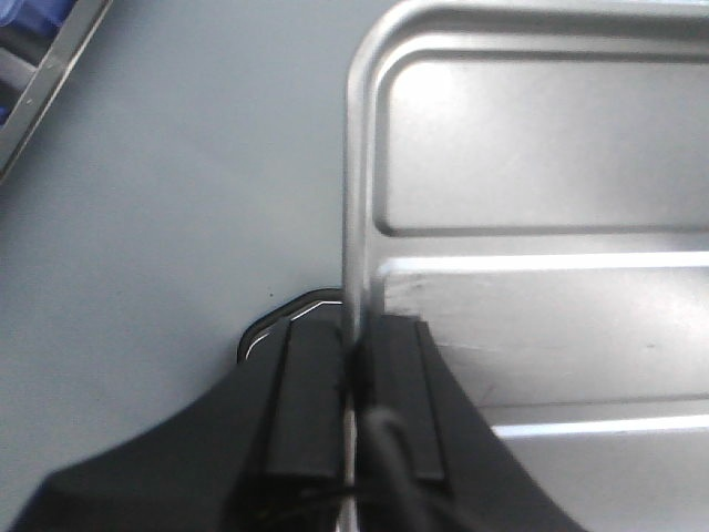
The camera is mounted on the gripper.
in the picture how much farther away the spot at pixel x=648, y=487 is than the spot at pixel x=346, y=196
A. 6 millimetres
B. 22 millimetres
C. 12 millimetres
B
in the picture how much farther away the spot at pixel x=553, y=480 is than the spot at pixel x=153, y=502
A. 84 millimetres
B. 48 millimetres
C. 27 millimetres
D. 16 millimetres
A
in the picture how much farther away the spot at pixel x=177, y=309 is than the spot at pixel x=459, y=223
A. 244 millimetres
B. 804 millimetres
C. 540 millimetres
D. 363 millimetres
B
